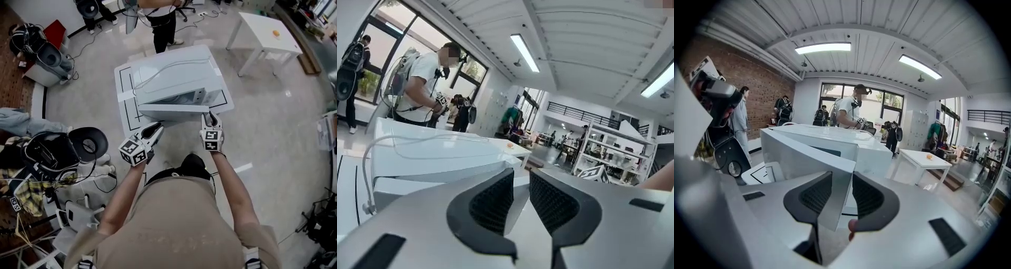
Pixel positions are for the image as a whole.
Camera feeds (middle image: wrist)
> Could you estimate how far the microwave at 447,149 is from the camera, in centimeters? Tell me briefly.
The distance from the camera to the microwave at 447,149 is 33.4 centimeters.
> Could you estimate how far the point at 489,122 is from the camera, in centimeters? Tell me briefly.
The distance from the camera to the point at 489,122 is 388.5 centimeters.
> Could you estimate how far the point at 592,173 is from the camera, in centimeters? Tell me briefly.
The distance from the camera to the point at 592,173 is 21.9 centimeters.
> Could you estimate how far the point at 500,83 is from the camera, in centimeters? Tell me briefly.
The distance from the camera to the point at 500,83 is 407.2 centimeters.
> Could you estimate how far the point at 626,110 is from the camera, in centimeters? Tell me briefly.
The distance from the camera to the point at 626,110 is 236.5 centimeters.
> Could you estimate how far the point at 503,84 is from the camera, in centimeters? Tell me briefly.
The distance from the camera to the point at 503,84 is 418.5 centimeters.
